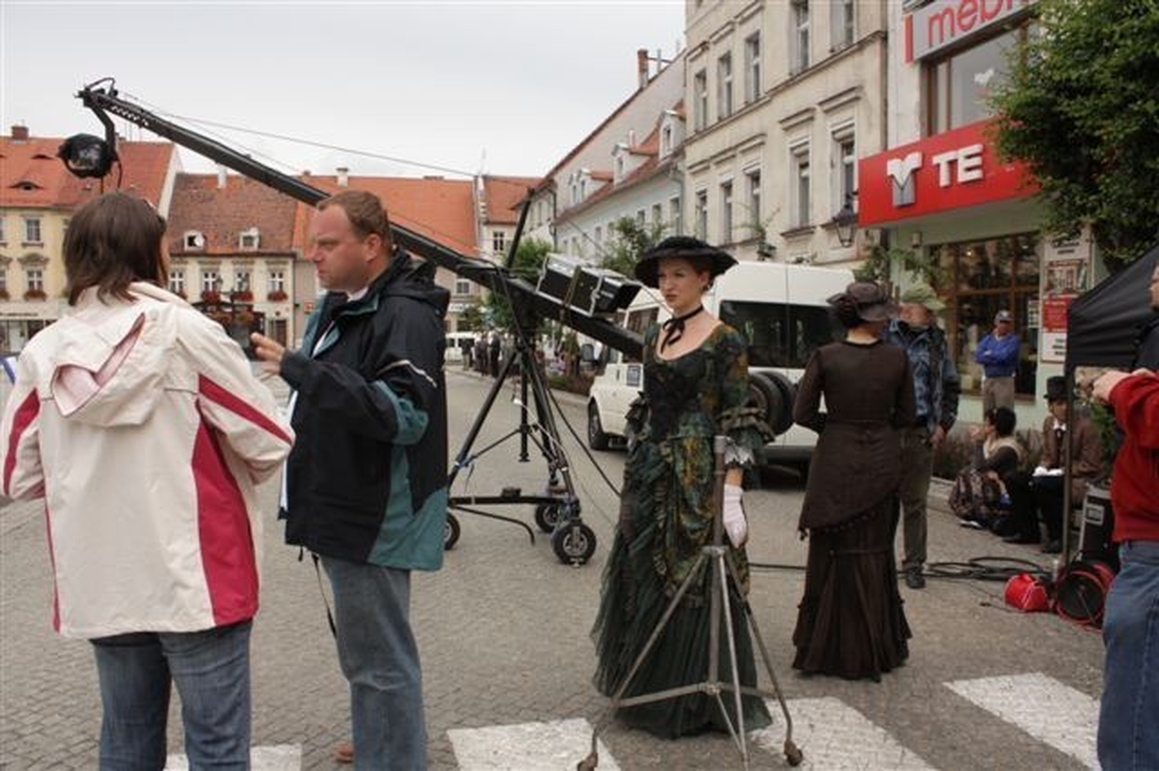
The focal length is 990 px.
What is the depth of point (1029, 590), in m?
5.94
